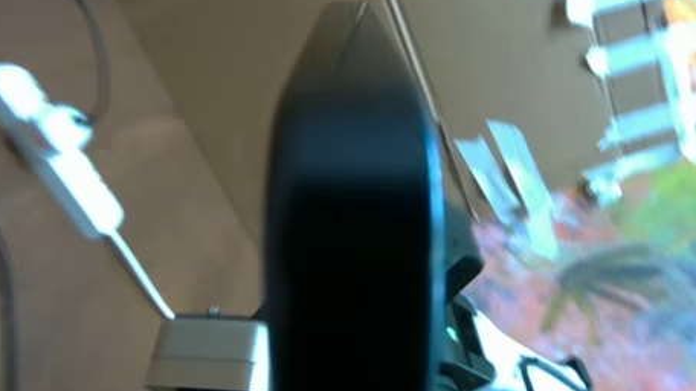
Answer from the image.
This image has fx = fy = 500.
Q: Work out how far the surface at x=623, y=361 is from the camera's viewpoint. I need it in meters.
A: ~1.130 meters
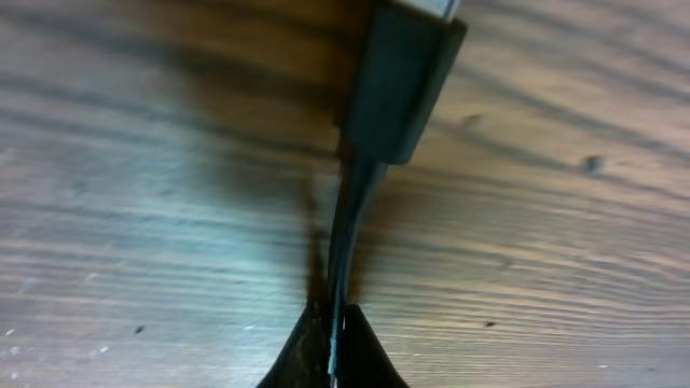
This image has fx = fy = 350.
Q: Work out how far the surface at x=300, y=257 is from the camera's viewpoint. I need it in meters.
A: ~0.081 meters
